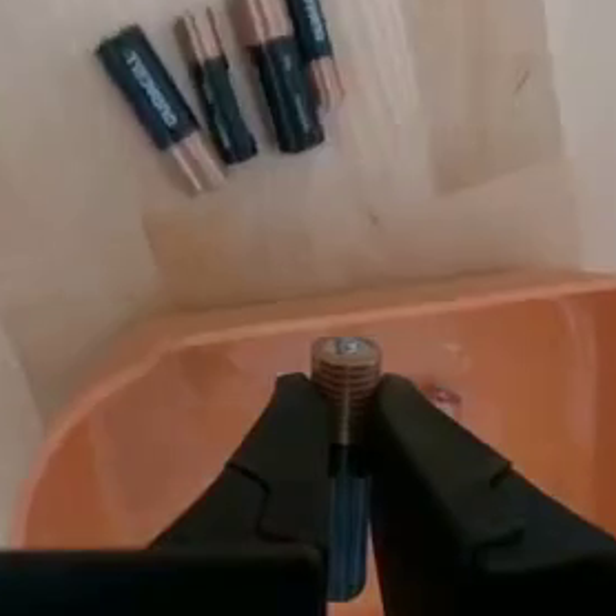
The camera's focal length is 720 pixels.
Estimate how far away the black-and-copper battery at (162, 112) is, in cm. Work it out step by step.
Actual size ~ 5.0 cm
Endpoints: (115, 36), (210, 188)
Size in pixels = sqrt((210 - 115)**2 + (188 - 36)**2) = 179 px
Depth = focal length * actual size / size in pixels = 720 * 5.0 / 179 = 20.1 cm
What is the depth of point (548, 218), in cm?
24.8
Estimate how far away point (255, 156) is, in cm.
21.7
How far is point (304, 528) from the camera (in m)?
0.062
